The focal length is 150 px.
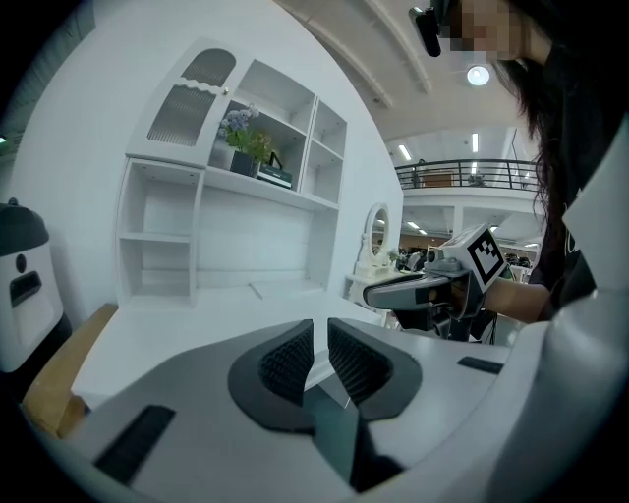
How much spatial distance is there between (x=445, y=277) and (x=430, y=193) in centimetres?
432.2

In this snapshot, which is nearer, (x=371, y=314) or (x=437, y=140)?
(x=371, y=314)

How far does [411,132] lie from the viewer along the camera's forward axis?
3.498m

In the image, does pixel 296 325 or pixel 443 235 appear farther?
pixel 443 235

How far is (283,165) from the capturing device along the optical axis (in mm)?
795

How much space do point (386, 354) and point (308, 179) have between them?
1066mm

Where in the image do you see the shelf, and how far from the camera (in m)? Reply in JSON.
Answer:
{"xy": [262, 185], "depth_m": 0.572}

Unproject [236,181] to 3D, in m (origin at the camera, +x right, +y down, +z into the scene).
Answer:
(-0.328, -0.273, 0.534)

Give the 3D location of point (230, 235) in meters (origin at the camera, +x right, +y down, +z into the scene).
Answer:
(-0.455, -0.067, 0.719)

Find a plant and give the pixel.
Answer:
(246, 145)

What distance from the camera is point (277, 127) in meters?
0.583

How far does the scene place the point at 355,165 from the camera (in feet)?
4.292

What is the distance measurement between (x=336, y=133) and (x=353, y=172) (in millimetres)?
466

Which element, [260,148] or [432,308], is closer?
[432,308]

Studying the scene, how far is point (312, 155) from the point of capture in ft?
2.722

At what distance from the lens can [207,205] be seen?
0.623 meters

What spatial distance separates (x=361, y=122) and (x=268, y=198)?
143.8 cm

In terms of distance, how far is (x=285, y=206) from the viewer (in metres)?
0.906

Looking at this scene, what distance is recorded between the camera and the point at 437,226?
4.683m
